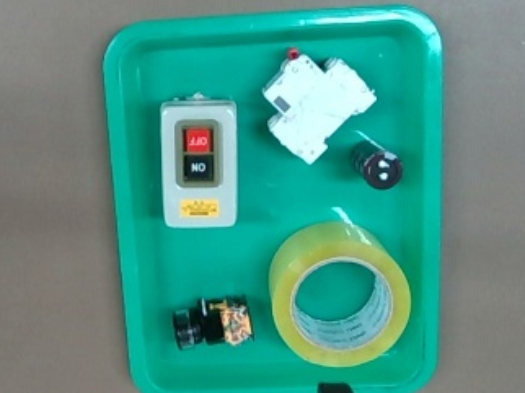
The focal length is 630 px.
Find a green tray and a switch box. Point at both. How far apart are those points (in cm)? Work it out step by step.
Green tray: pixel (224, 57), depth ≈ 51.5 cm
Switch box: pixel (198, 126), depth ≈ 47.9 cm
Difference in the image plane ≈ 6.2 cm
Depth difference = 51.5 - 47.9 = 3.6 cm
Distance = sqrt(difference in the image plane^2 + depth difference^2) = sqrt(6.2^2 + 3.6^2) = 7.2 cm
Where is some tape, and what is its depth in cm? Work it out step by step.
Position in the image: (354, 340)
Opposite edges: (339, 222), (339, 366)
Size in the image = 366 - 222 = 144 px
Real size ≈ 11.8 cm
Distance from the camera = focal length * real size / size in the image = 630 * 11.8 / 144 = 51.6 cm
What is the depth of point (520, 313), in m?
0.552
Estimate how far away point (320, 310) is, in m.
0.560
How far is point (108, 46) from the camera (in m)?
0.520
